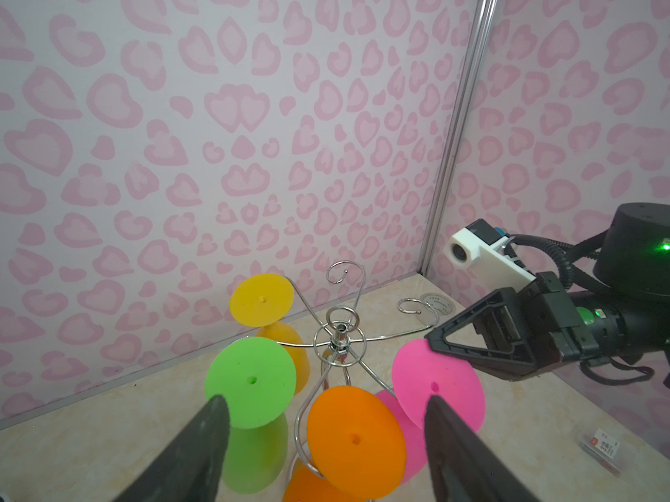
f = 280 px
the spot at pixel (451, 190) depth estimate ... 89.5 centimetres
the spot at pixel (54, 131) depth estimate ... 40.5 centimetres
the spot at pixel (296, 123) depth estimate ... 59.6 centimetres
